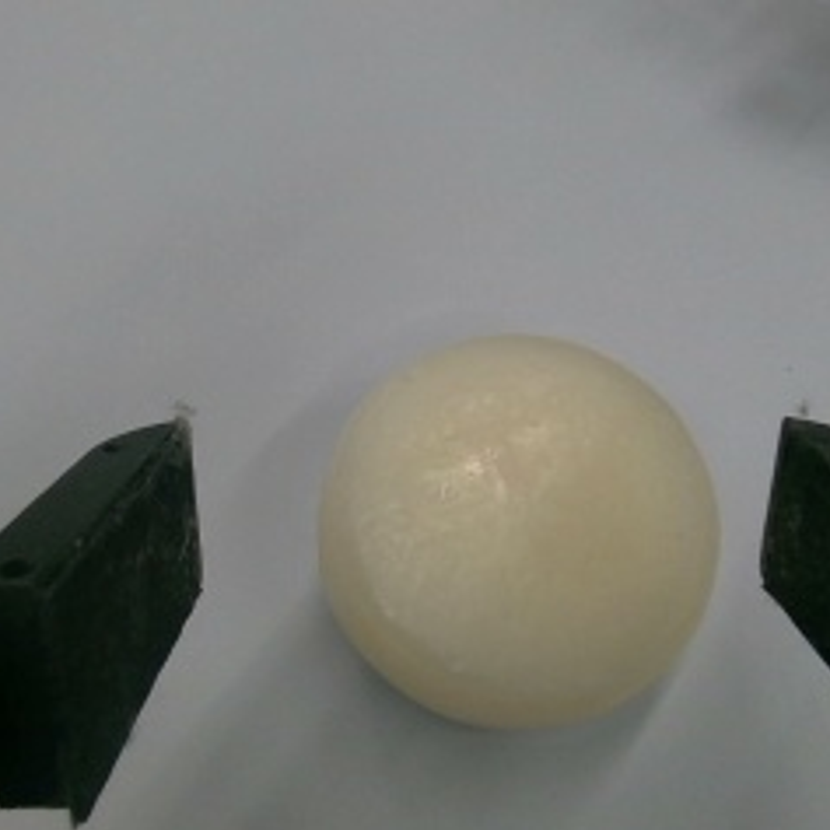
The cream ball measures 6.5 cm across.
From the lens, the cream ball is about 11.8 cm away.
